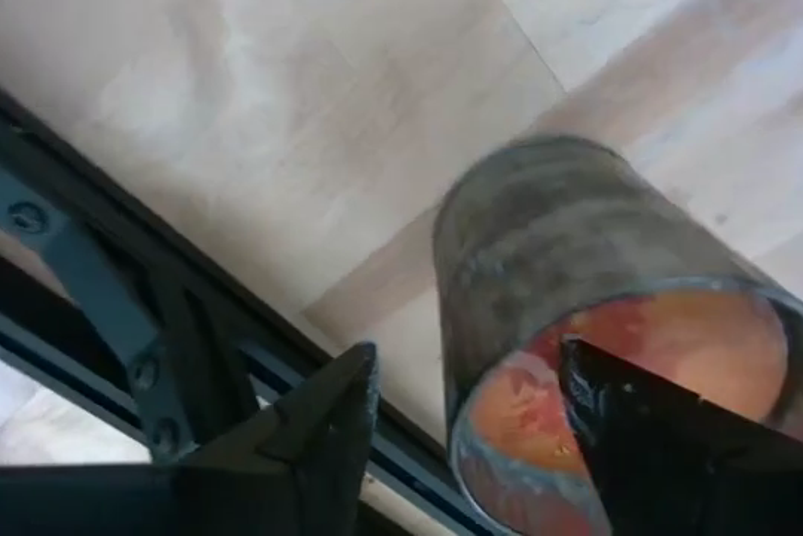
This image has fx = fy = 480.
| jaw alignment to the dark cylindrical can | Right: 20 mm, then up: 26 mm. |
